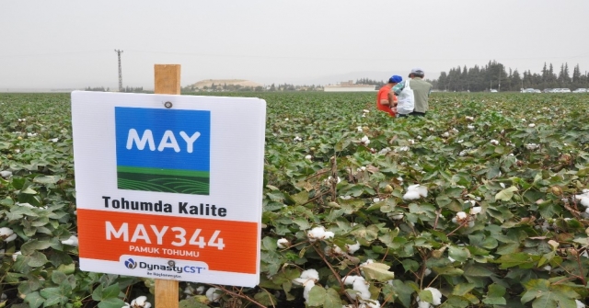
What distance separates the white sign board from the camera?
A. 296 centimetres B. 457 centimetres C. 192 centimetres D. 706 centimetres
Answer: C
